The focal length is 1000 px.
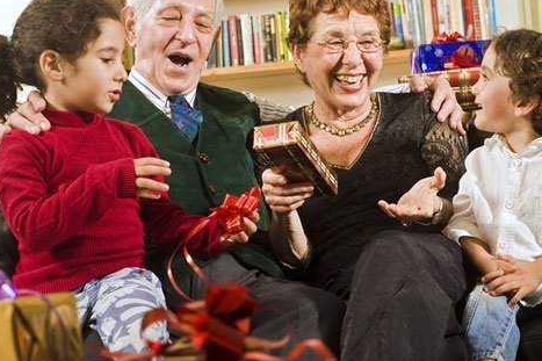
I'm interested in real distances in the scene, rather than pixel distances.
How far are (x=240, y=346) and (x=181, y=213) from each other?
43.5 inches

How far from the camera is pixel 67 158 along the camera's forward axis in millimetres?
1888

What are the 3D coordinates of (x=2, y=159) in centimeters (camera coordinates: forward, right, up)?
(185, -49, 4)

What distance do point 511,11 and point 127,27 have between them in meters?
2.35

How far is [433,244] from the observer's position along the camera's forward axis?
1.88 metres

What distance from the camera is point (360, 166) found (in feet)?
7.09

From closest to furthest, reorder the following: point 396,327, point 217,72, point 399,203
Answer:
point 396,327 → point 399,203 → point 217,72

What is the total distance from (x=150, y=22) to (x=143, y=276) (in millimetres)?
699

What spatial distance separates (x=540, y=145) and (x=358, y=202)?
1.34 ft

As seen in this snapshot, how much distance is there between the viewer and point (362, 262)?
1762 mm

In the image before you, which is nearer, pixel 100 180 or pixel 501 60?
pixel 100 180

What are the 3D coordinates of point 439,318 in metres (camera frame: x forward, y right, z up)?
(1.69, 0.29, -0.23)

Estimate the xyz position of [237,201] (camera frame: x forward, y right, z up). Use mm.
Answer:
(1888, -63, -39)

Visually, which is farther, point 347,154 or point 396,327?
point 347,154

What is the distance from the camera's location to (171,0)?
2.28 m

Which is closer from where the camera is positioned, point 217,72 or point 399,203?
point 399,203

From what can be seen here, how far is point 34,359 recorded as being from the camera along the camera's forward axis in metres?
0.96

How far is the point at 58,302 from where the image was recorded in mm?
1007

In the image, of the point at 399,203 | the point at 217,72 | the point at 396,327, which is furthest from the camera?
the point at 217,72

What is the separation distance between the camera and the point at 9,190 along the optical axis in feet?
5.94

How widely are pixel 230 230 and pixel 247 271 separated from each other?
0.16 m

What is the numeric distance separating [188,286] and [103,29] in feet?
1.75

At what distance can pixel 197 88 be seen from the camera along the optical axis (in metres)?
2.36
